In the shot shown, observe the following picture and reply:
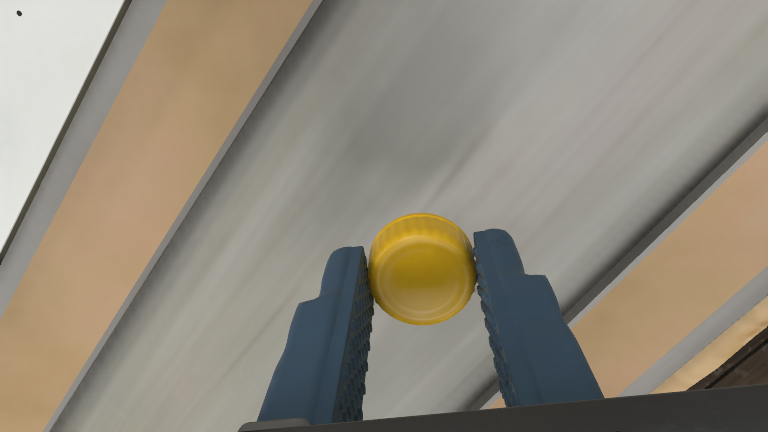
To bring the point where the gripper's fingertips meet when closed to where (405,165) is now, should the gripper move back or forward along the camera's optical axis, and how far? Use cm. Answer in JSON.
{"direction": "forward", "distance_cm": 4.4}

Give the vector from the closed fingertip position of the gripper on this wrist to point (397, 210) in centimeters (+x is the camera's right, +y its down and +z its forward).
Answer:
(-0.6, -1.8, 5.1)

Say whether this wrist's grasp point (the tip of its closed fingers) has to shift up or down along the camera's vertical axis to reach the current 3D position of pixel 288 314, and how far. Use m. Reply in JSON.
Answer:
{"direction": "down", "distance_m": 0.027}

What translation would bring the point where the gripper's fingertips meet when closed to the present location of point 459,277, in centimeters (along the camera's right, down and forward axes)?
(1.0, 0.2, -1.2)

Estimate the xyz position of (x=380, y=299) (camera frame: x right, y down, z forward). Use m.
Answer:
(-0.001, 0.024, 0.155)

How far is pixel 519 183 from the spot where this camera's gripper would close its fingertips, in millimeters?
66

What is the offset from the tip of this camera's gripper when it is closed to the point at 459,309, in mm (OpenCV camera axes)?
(10, 11, -8)

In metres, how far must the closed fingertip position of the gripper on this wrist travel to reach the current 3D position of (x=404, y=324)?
0.078

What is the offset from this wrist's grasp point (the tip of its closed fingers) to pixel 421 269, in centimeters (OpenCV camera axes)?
(-0.1, -0.1, -1.2)

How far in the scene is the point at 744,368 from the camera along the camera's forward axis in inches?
42.70

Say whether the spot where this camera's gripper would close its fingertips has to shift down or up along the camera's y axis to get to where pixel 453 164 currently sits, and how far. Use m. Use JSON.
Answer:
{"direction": "up", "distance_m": 0.035}

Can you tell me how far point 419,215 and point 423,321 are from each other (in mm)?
31

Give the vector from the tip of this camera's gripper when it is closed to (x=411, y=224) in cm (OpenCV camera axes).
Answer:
(-0.4, -1.3, -1.1)

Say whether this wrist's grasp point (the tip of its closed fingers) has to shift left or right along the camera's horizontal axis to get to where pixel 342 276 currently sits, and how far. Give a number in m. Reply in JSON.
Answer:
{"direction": "left", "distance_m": 0.022}

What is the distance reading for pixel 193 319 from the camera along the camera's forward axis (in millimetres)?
238

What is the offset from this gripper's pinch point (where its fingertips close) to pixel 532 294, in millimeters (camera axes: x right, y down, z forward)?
(22, 2, -42)

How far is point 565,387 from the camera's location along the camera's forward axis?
0.303 feet

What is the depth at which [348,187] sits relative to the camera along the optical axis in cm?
21.1

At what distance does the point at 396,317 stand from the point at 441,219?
31mm

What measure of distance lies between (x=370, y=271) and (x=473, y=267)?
29 mm
